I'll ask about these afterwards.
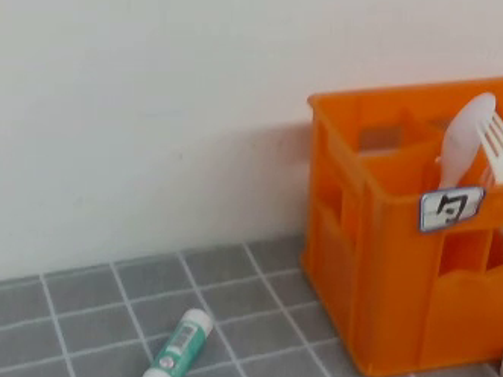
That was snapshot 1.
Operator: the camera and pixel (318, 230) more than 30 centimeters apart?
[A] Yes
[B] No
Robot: [A] Yes
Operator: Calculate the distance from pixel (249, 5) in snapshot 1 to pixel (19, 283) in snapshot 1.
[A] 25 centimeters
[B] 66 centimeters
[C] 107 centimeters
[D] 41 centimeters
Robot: [A] 25 centimeters
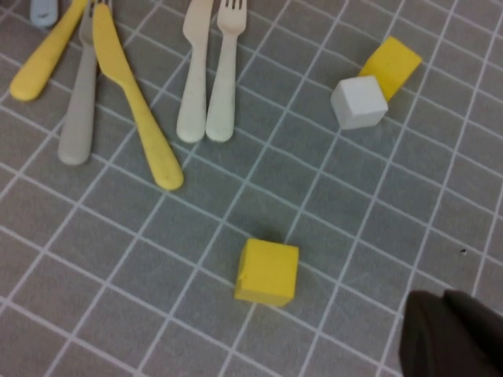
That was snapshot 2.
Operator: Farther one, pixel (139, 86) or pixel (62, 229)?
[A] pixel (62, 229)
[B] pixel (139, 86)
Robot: [B] pixel (139, 86)
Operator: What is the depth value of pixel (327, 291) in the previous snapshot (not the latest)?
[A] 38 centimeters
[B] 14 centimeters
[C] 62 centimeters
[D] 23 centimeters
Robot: [C] 62 centimeters
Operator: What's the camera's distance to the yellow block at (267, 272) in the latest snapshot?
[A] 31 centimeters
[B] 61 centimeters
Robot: [A] 31 centimeters
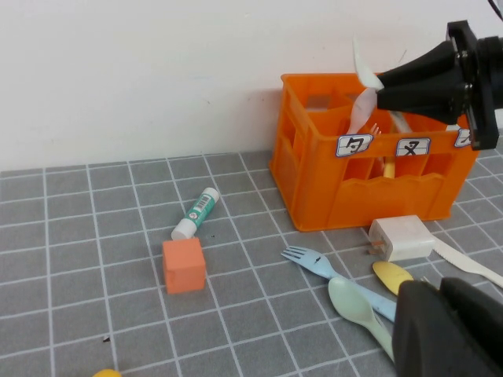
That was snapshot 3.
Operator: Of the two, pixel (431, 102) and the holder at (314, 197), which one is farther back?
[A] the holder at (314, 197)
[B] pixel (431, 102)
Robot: [A] the holder at (314, 197)
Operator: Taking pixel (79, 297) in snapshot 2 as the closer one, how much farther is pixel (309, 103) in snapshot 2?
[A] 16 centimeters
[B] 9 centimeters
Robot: [B] 9 centimeters
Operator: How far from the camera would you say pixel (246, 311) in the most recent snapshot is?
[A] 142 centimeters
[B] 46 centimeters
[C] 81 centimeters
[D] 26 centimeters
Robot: [B] 46 centimeters
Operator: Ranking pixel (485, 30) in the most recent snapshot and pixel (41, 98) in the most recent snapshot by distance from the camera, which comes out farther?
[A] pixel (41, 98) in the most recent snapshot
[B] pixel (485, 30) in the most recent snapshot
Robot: [B] pixel (485, 30) in the most recent snapshot
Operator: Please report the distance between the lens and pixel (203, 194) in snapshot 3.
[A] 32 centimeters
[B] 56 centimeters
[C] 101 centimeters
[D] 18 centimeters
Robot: [B] 56 centimeters
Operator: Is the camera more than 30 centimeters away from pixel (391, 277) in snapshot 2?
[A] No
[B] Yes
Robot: [B] Yes
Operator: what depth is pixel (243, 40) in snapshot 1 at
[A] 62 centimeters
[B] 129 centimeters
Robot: [A] 62 centimeters
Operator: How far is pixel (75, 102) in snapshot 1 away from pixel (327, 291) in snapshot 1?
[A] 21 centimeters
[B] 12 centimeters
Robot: [A] 21 centimeters
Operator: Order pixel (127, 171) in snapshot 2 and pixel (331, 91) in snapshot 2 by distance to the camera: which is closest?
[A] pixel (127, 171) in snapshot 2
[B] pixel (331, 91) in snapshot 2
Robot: [A] pixel (127, 171) in snapshot 2
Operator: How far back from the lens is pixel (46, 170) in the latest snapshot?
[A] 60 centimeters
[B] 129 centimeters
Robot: [A] 60 centimeters
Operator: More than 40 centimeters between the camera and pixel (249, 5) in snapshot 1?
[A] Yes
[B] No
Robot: [A] Yes
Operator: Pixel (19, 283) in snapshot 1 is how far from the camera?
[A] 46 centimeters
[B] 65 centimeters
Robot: [B] 65 centimeters
